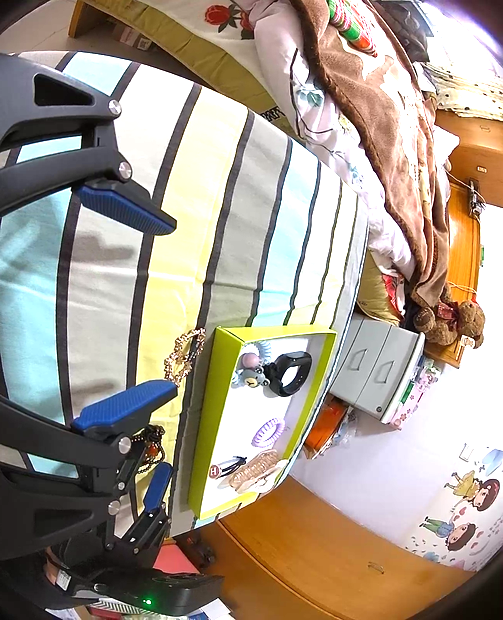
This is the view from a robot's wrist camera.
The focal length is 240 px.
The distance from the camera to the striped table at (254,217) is 185 millimetres.
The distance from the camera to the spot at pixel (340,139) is 326 millimetres.
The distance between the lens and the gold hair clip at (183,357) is 181 millimetres.
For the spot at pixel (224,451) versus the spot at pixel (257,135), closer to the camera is the spot at pixel (257,135).
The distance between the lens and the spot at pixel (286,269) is 226 millimetres.
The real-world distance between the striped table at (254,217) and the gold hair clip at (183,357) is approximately 126 millimetres.
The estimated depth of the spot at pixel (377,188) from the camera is 407 millimetres.
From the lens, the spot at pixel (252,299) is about 209 millimetres away.
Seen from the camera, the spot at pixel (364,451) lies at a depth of 1051 millimetres.
